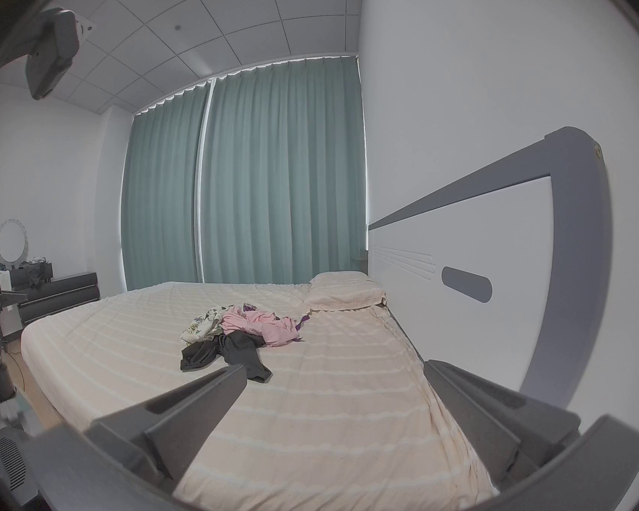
Which is more close to camera, the point at (176, 276) or the point at (226, 427)?
The point at (226, 427).
am i right that the point at (318, 417) is further from camera than the point at (218, 220)
No.
What depth does the camera see the point at (345, 326) at?
Around 75.5 cm.
Along the viewing direction, how far away is the point at (247, 335)?
Around 59.5 cm.
